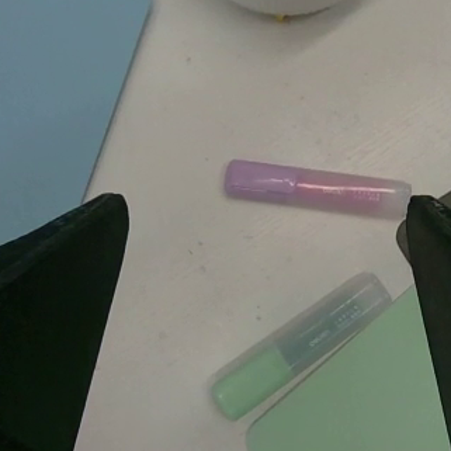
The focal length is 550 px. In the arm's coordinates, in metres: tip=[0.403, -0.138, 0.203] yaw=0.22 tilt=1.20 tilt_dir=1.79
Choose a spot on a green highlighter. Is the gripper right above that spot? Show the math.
Green highlighter: pixel (297, 343)
Where the gripper would land: (277, 273)
Offset right in the image ≈ 0.011 m
Offset up in the image ≈ -0.040 m
Image right, in the arm's axes = (cos(yaw), sin(yaw)) = (cos(0.22), sin(0.22)) = (0.976, 0.218)
Image up, in the arm's axes = (-sin(yaw), cos(yaw)) = (-0.218, 0.976)
Move = offset right × image right + offset up × image up = 0.011 × (0.976, 0.218) + (-0.040) × (-0.218, 0.976) = (0.019, -0.037) m
Goal = tip + move = (0.403, -0.138) + (0.019, -0.037) = (0.422, -0.175) m
Distance to move = √(0.019² + (-0.037)²) = 0.042 m
Lined up (within 0.02 m)? 0.042 ≥ 0.02, so no
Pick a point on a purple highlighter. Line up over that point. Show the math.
Purple highlighter: pixel (318, 188)
Where the gripper would land: (277, 273)
Offset right in the image ≈ 0.025 m
Offset up in the image ≈ 0.052 m
Image right, in the arm's axes = (cos(yaw), sin(yaw)) = (cos(0.22), sin(0.22)) = (0.976, 0.218)
Image up, in the arm's axes = (-sin(yaw), cos(yaw)) = (-0.218, 0.976)
Move = offset right × image right + offset up × image up = 0.025 × (0.976, 0.218) + 0.052 × (-0.218, 0.976) = (0.013, 0.056) m
Goal = tip + move = (0.403, -0.138) + (0.013, 0.056) = (0.416, -0.082) m
Distance to move = √(0.013² + 0.056²) = 0.057 m
Already lined up (within 0.02 m)? 0.057 ≥ 0.02, so no
